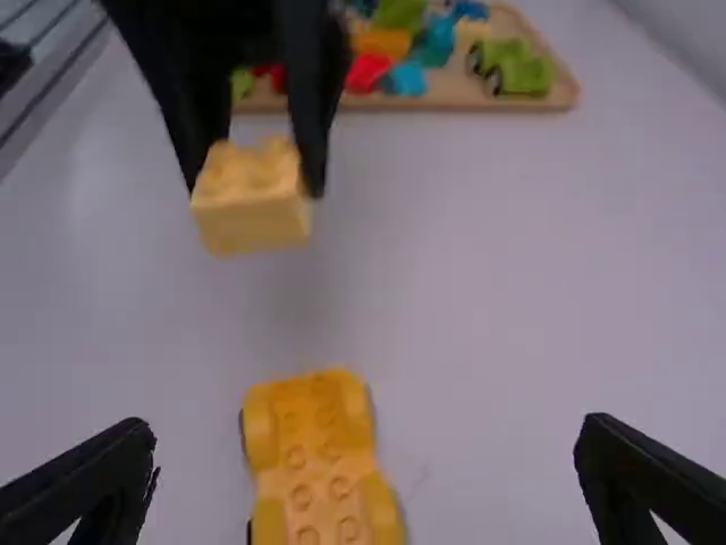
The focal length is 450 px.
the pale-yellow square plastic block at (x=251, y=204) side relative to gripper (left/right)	left
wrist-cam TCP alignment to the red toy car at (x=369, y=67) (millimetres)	2 right; 68 up
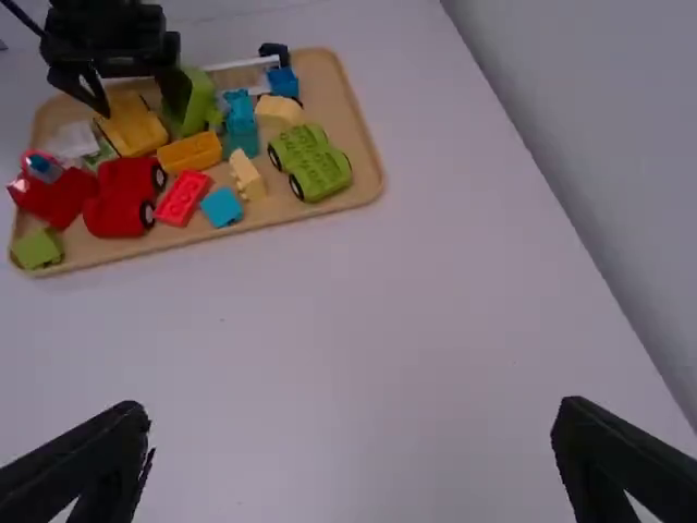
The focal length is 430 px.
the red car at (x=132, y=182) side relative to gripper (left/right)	left
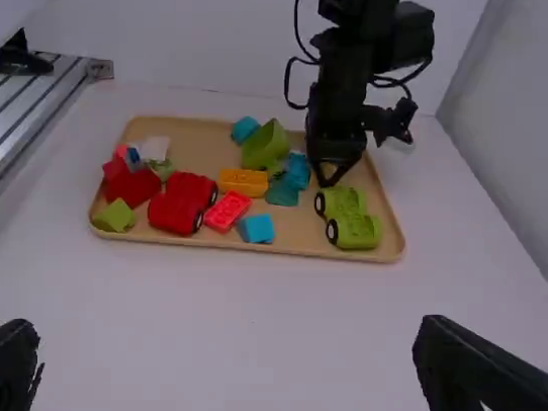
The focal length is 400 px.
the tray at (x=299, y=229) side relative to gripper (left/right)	right
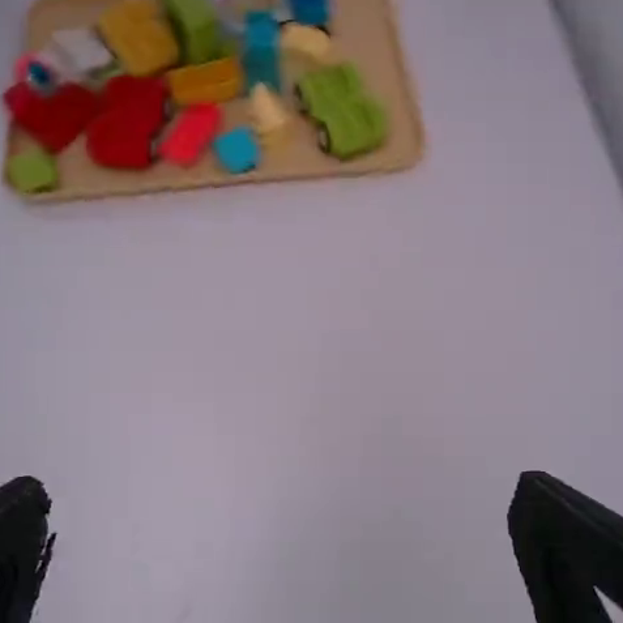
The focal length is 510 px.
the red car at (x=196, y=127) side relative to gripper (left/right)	left
